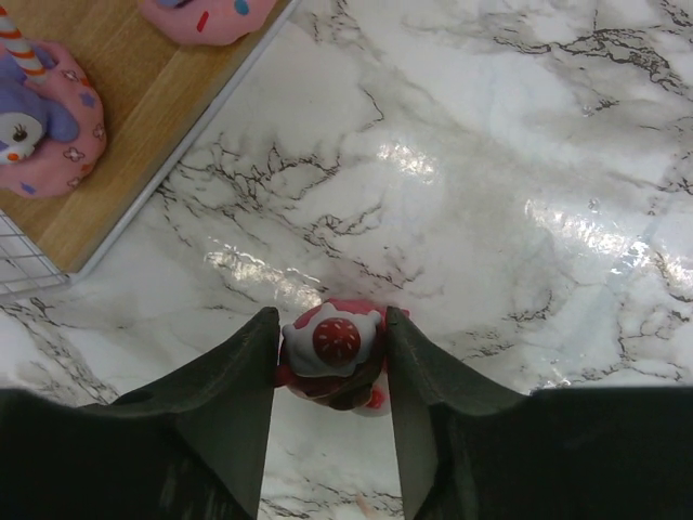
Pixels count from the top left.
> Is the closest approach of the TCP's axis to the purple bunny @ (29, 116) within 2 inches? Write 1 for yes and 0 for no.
0
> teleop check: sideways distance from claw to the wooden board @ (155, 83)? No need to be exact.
left 3 inches
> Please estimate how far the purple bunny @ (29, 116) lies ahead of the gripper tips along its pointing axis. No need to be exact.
roughly 2 inches
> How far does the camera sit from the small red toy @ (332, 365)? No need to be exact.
roughly 5 inches
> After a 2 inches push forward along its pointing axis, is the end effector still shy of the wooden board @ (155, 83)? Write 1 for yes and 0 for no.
1
